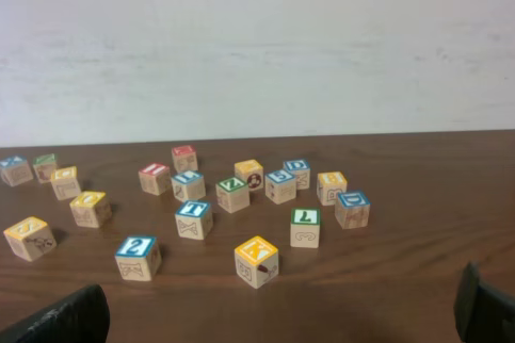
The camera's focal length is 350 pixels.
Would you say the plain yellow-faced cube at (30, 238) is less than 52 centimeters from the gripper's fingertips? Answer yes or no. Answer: Yes
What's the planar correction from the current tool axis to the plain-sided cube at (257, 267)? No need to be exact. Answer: Left by 2 centimeters, down by 12 centimeters
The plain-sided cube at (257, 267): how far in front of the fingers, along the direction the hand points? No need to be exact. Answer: About 18 centimeters
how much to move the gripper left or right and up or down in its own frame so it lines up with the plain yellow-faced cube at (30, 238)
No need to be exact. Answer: Left by 25 centimeters, down by 11 centimeters
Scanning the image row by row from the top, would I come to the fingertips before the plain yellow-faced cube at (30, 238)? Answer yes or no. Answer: No
